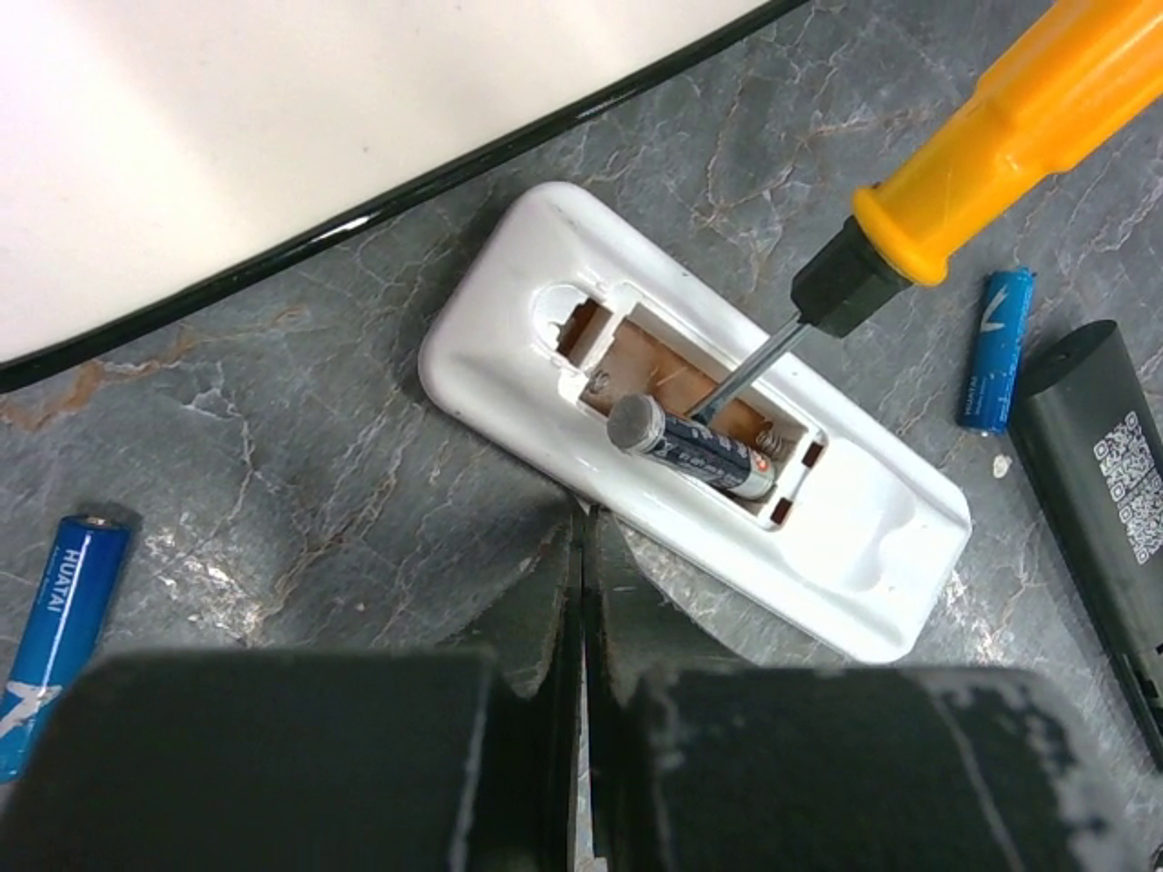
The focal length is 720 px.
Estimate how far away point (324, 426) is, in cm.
13.4
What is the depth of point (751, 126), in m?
0.162
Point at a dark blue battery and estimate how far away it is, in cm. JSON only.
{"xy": [1007, 300], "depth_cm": 18.1}
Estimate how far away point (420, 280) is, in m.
0.139
